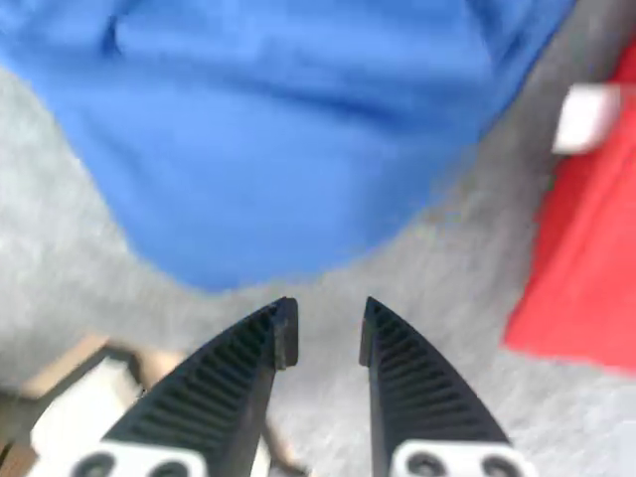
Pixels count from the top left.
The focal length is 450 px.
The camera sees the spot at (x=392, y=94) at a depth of 14 cm.
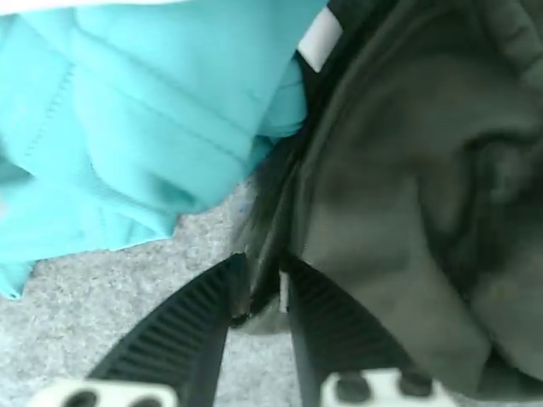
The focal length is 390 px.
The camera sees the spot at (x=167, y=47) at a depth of 8 cm.
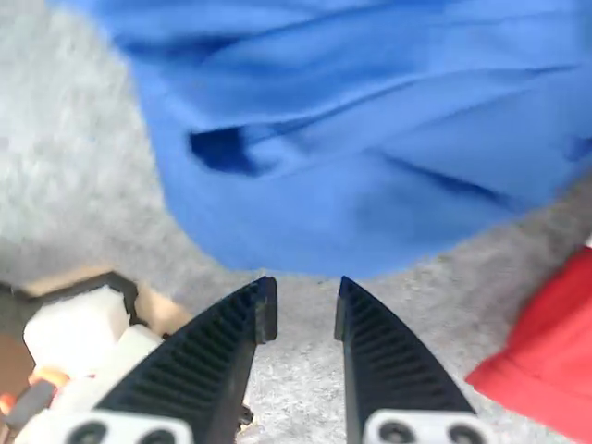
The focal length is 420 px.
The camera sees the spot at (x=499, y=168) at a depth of 14 cm.
